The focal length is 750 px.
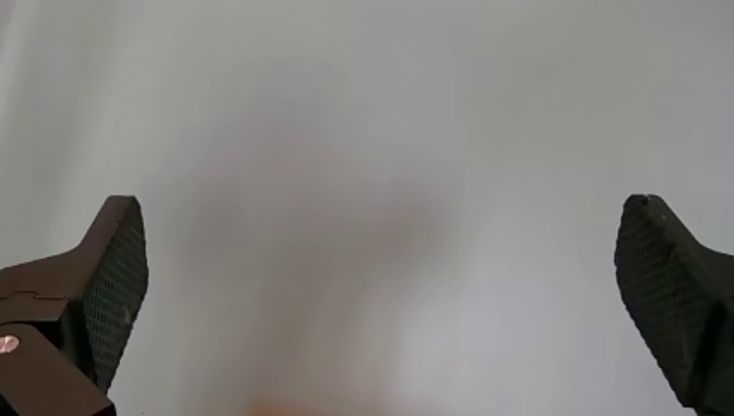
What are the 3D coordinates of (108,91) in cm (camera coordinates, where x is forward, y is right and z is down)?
(35.4, -12.6, -5.7)

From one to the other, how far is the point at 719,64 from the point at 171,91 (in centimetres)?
28.8

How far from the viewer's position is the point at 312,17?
369mm

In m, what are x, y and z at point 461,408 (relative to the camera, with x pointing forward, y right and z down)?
(0.390, 0.047, 0.102)

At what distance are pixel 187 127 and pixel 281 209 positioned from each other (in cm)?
6.2

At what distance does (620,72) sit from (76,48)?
0.911 feet

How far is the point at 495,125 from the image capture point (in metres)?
0.386

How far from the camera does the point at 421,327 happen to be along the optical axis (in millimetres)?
387

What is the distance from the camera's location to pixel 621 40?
0.395m

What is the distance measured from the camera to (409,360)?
386 millimetres

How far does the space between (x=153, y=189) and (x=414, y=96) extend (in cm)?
13.9

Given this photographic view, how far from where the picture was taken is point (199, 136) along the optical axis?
1.190ft

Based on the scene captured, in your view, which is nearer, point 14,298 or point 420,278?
point 14,298

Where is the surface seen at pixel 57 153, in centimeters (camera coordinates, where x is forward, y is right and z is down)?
(35.1, -15.0, -2.7)

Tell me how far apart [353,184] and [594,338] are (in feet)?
0.494

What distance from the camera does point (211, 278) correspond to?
36.6 centimetres

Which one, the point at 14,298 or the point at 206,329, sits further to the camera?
the point at 206,329

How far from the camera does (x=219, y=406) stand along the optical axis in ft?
1.207

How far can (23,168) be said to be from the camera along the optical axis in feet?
1.144

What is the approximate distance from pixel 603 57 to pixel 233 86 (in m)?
0.192
